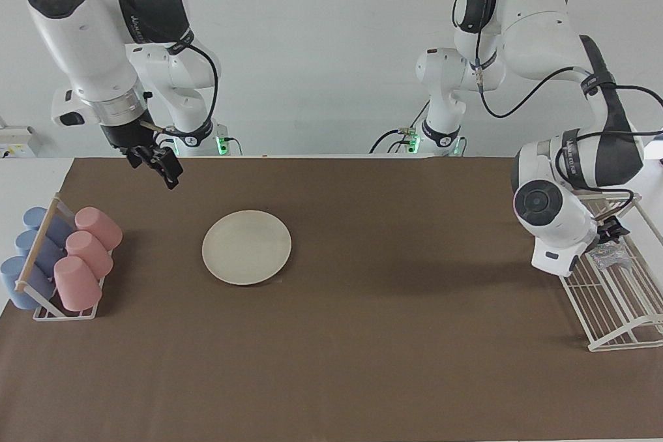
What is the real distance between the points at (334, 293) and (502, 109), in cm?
144.9
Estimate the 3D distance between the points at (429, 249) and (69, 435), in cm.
90.1
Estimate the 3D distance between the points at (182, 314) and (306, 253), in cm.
33.7
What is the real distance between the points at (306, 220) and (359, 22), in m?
0.908
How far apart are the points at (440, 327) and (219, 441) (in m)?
0.534
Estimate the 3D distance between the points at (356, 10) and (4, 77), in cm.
145.9
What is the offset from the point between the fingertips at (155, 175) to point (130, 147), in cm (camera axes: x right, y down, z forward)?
0.8, -2.6, -11.8
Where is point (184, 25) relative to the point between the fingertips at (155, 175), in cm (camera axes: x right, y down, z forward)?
11.4, -18.8, -17.9
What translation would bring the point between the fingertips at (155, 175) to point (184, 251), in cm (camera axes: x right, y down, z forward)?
-4.1, 15.7, 28.7
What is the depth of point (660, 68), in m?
1.753
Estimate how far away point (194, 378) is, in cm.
85.5
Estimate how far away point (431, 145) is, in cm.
134.1
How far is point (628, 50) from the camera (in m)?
1.677
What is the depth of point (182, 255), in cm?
103.0
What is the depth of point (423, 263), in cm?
103.5
